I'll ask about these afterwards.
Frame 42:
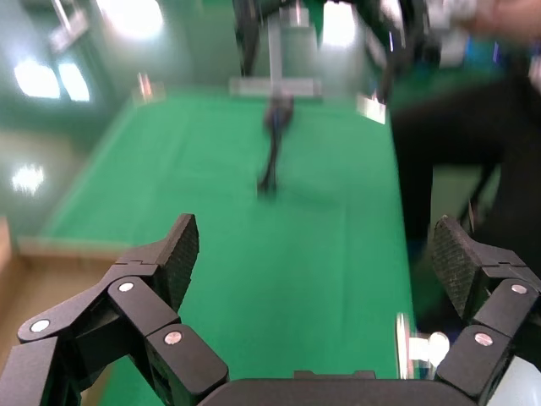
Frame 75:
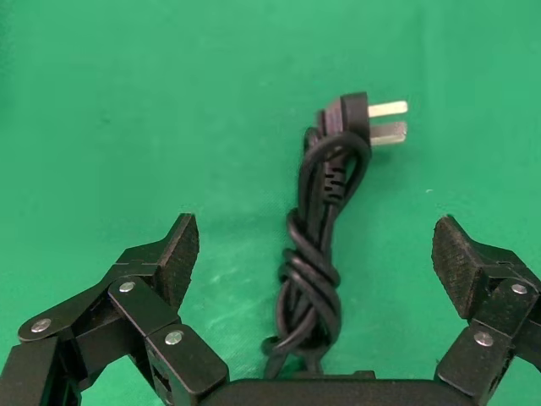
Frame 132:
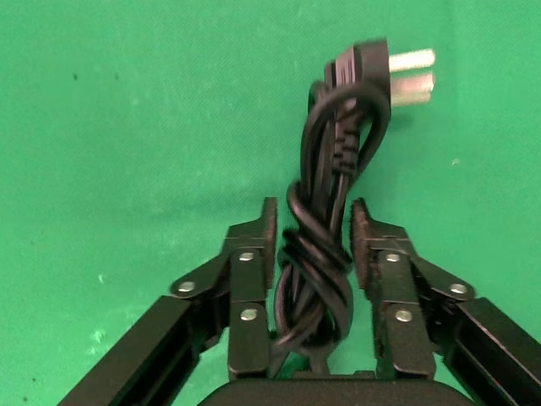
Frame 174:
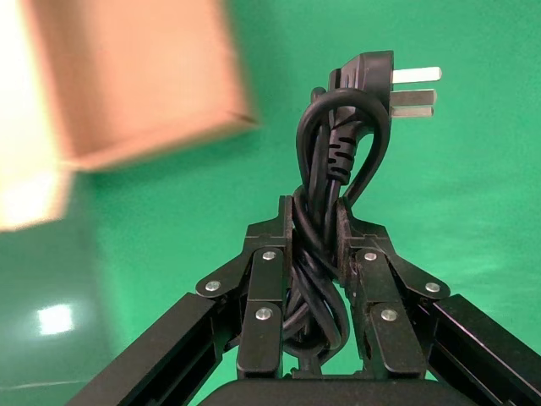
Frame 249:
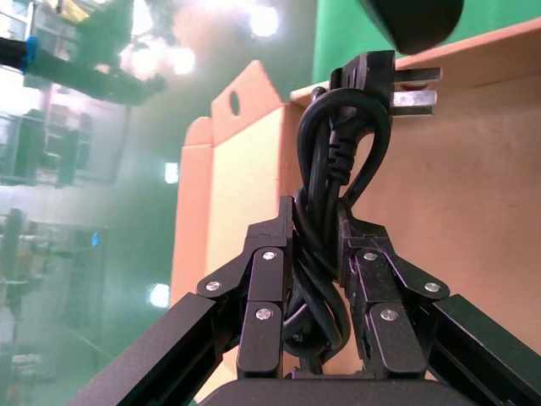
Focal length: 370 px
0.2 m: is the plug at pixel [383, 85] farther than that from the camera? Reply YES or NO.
NO.
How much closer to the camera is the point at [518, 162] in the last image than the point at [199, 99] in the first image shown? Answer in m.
0.565 m.
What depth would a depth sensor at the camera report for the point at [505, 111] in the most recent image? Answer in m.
0.223 m.
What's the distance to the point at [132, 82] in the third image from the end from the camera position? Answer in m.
0.188 m.
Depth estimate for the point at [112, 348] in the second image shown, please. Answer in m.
0.106 m.
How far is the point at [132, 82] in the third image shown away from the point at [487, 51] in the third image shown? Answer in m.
0.184 m.
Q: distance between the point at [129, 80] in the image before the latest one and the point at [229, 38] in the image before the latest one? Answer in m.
0.114 m.
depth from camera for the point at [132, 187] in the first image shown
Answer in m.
0.635 m.
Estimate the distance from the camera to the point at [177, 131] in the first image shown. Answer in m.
0.720 m.
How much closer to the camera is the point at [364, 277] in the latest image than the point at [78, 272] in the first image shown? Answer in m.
0.424 m.
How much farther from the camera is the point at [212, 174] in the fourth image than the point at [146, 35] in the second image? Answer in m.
0.164 m.
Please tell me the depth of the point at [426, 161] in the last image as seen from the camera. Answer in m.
0.255 m.
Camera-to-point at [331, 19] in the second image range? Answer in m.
0.217 m.
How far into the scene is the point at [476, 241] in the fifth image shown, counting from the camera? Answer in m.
0.227 m.
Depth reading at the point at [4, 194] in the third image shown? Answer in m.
0.193 m.
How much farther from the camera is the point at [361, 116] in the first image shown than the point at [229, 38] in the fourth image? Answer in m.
0.373 m.
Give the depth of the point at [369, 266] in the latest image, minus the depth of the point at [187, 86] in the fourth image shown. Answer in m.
-0.261 m.
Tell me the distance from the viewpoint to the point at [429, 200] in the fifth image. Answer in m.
0.251 m.
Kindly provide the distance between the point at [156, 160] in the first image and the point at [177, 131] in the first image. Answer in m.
0.080 m.
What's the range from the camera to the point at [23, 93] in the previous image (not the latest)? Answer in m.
0.393 m.
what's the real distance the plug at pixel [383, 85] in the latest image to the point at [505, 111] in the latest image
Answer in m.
0.136 m.
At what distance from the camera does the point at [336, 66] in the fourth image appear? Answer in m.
0.342 m.
